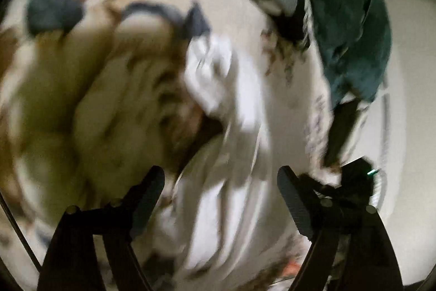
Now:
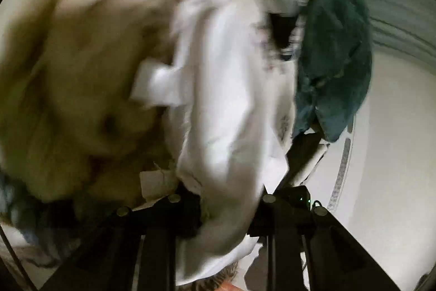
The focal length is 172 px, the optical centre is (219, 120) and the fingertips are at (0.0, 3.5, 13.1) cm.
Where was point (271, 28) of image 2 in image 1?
[276, 27]
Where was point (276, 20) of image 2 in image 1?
[280, 21]
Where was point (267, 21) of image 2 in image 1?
[271, 24]
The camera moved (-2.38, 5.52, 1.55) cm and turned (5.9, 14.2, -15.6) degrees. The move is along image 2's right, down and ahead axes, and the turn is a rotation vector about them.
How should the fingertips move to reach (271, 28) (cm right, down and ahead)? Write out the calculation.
Same point in image 1: (276, 27)
Lens distortion: too large to triangulate
Depth ≈ 25.4 cm
Right of the camera ≈ 8.8 cm
Down from the camera ≈ -15.6 cm
From the fingertips = (right, down, depth) - fingertips = (8.8, -15.6, 25.4) - (0.0, 3.5, 13.1) = (8.8, -19.1, 12.3) cm
Would the fingertips close on that exact spot? no
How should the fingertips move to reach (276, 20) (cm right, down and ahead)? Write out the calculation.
Same point in image 1: (280, 21)
Lens distortion: too large to triangulate
Depth ≈ 23.8 cm
Right of the camera ≈ 9.3 cm
Down from the camera ≈ -16.5 cm
From the fingertips = (right, down, depth) - fingertips = (9.3, -16.5, 23.8) - (0.0, 3.5, 13.1) = (9.3, -20.0, 10.7) cm
Would the fingertips close on that exact spot? no
